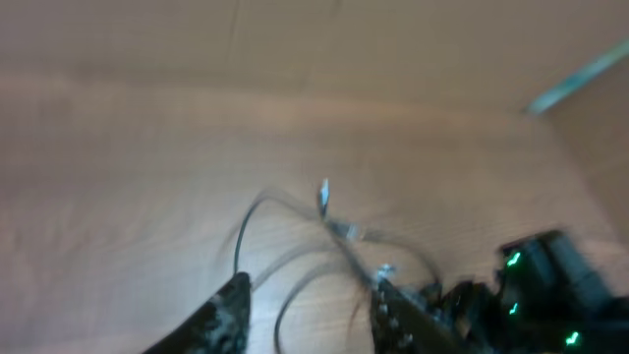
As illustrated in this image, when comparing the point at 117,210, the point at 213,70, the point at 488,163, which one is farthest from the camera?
the point at 488,163

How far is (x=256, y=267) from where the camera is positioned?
431 millimetres

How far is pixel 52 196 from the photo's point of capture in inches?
15.22

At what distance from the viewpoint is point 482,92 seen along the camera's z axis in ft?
2.481

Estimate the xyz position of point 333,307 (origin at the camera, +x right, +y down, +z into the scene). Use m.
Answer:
(0.025, 0.180, 0.443)

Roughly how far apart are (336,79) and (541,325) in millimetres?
484

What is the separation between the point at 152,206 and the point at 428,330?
1.414 ft

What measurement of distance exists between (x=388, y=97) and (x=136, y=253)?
0.554 meters

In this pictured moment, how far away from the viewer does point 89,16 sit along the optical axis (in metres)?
0.412

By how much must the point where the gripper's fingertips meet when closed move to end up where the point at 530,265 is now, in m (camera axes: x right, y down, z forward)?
(0.222, 0.057, 0.230)

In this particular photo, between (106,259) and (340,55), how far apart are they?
46.6 centimetres

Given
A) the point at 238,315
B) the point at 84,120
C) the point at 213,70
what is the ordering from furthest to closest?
the point at 213,70 > the point at 84,120 > the point at 238,315

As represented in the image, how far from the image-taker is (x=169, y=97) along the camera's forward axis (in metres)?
0.512

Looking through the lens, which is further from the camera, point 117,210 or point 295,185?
point 295,185

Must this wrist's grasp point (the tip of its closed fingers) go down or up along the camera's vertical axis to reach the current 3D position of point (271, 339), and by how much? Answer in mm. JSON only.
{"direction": "down", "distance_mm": 168}

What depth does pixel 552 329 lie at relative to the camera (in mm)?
308

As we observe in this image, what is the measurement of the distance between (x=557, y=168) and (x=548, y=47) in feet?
1.044

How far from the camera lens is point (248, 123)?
542 millimetres

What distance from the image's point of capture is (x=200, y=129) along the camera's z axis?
50.4 cm

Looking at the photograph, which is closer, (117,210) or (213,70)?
(117,210)

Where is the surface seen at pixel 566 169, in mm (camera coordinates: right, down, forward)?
(653, -21, 821)

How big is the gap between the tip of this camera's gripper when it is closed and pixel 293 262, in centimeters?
37.0

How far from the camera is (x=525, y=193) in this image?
0.715 metres

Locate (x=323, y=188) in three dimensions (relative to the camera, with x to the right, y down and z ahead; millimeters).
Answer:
(14, 18, 531)

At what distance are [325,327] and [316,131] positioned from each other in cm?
32.8

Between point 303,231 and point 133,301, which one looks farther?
point 303,231

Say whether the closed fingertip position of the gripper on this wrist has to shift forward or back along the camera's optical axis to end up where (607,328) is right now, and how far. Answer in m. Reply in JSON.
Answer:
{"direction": "forward", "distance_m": 0.175}
